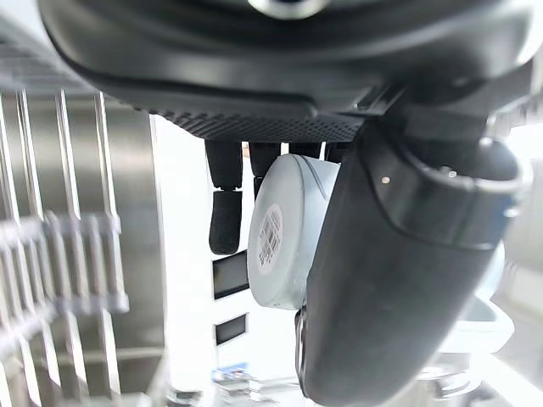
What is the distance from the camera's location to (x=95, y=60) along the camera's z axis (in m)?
0.047

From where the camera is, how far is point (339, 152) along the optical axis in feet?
0.384

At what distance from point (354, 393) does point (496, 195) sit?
0.063 meters

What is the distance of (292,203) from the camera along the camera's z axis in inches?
3.71

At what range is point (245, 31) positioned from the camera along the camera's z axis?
0.043 metres

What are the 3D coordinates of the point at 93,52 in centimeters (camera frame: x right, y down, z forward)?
(-3.5, -3.0, 4.6)

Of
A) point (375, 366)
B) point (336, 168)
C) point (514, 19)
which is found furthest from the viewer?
point (336, 168)

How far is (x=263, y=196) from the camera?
0.117m

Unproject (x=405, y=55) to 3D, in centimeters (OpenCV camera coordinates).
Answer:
(2.1, -2.8, 4.4)

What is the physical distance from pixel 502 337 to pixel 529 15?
0.117 metres

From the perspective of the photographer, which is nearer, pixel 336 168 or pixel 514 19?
pixel 514 19

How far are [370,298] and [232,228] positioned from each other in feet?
0.323

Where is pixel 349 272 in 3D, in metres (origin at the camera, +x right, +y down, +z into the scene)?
(0.015, 0.013, 0.059)

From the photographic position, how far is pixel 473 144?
0.167 feet

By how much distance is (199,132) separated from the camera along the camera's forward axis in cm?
9.0

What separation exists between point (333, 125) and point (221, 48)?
43 mm

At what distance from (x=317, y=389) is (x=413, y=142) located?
0.072m

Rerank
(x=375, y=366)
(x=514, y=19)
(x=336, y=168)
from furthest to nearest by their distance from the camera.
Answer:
(x=336, y=168) > (x=375, y=366) > (x=514, y=19)

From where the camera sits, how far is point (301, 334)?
0.077m

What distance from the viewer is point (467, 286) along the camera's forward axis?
0.169 feet

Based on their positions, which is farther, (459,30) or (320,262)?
(320,262)

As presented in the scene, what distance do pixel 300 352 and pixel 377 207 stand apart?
0.052 meters

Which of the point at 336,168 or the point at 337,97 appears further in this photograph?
the point at 336,168
